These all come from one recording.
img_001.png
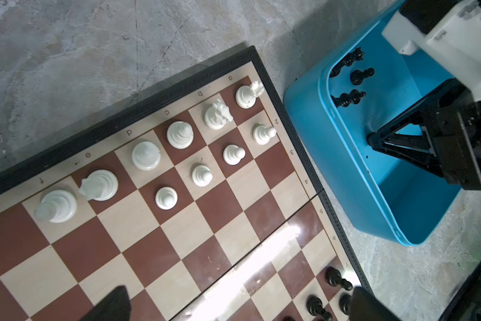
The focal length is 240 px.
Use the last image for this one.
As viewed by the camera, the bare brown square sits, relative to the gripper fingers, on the left.
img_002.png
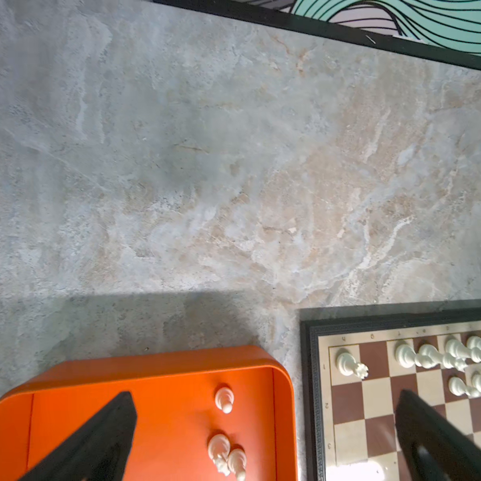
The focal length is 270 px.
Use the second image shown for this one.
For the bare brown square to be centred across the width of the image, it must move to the left.
